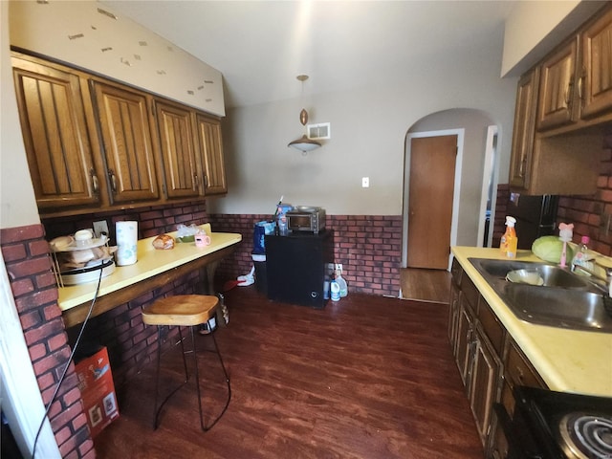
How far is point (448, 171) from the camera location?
3.64 m

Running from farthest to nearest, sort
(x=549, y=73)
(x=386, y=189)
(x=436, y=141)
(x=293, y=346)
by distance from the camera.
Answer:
1. (x=436, y=141)
2. (x=386, y=189)
3. (x=293, y=346)
4. (x=549, y=73)

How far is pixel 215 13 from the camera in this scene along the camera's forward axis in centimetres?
164

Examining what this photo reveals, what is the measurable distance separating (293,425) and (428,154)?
370 cm

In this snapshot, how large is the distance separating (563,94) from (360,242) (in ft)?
6.82

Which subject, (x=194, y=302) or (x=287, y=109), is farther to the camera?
(x=287, y=109)

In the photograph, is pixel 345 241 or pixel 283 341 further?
pixel 345 241

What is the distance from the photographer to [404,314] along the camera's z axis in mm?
2637

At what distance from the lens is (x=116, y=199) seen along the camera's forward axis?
1580 mm

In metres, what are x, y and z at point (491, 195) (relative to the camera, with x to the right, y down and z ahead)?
(2.60, -0.48, 3.51)

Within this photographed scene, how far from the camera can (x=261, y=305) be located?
9.55 feet

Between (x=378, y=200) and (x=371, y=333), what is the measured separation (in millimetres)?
1463

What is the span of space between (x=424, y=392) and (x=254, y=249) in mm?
2271

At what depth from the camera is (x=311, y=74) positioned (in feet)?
8.12

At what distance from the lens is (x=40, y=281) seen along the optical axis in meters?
1.03

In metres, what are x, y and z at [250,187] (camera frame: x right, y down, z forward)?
(-0.78, -0.58, 3.49)

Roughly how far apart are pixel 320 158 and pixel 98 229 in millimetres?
2273

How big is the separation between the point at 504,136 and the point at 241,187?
10.0 feet

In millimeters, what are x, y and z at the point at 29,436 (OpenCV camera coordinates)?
(-1181, 883, 1066)

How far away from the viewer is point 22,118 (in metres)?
1.16

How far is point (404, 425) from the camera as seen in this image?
57.3 inches

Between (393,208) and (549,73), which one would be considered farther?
(393,208)

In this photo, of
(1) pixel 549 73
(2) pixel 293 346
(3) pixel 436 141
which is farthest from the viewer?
(3) pixel 436 141
